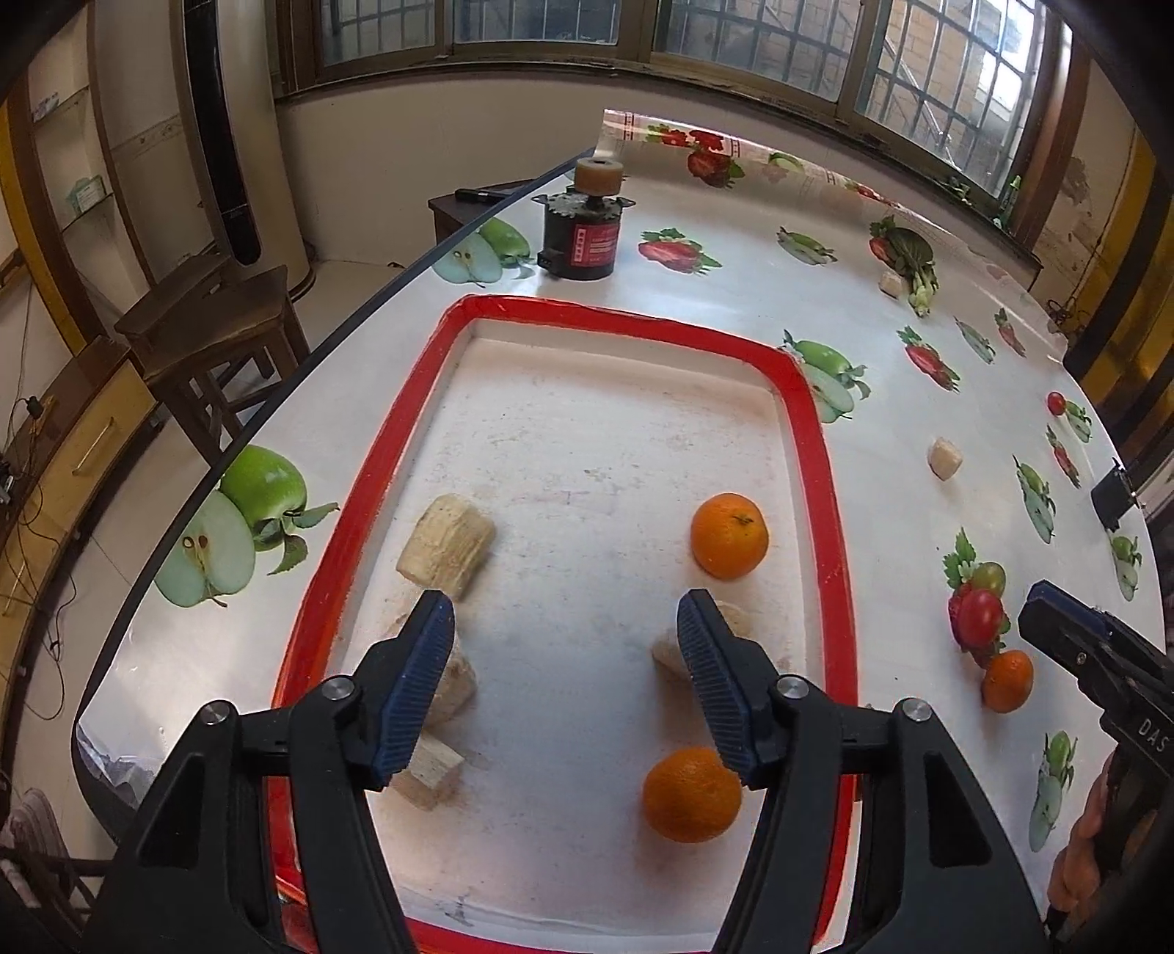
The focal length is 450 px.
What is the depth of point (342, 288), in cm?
160.8
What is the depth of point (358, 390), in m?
0.221
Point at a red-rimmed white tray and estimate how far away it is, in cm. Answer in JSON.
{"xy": [588, 428], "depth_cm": 22.9}
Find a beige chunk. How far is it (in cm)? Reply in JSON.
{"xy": [446, 548], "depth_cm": 16.1}
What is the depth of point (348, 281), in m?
1.636
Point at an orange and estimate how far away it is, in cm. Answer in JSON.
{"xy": [690, 796], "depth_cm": 11.2}
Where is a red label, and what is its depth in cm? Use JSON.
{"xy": [593, 243], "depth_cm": 29.3}
